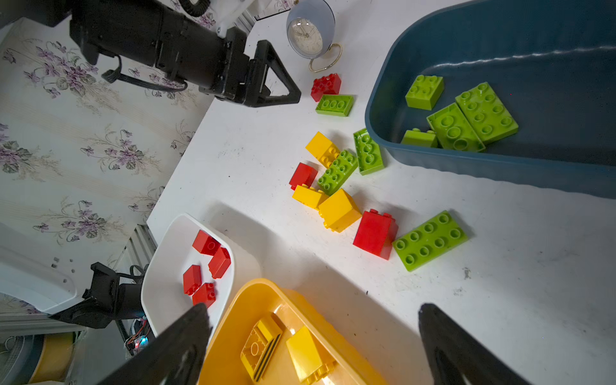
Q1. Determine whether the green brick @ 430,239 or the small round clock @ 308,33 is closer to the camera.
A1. The green brick.

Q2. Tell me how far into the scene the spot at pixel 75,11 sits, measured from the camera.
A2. About 179 millimetres.

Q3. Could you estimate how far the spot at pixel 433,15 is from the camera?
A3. About 241 millimetres.

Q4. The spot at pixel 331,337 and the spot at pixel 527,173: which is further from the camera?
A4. The spot at pixel 331,337.

